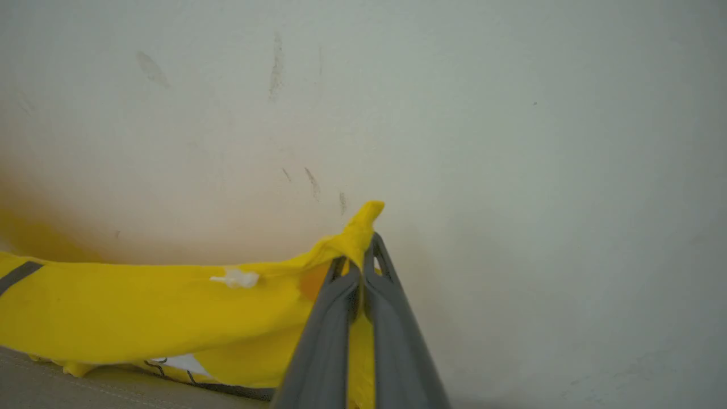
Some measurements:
Determine whether the surface at (429, 45) or the surface at (235, 120) is closer to the camera.
[1] the surface at (235, 120) [2] the surface at (429, 45)
[2] the surface at (429, 45)

in the picture how much farther away the surface at (406, 232) is than the surface at (404, 73)
[1] 5.1 centimeters [2] 12.5 centimeters [3] 7.9 centimeters
[1] 5.1 centimeters

What's the extra depth of the surface at (568, 366) beyond the surface at (335, 72)?
[1] 31.6 centimeters [2] 18.8 centimeters [3] 11.1 centimeters
[3] 11.1 centimeters

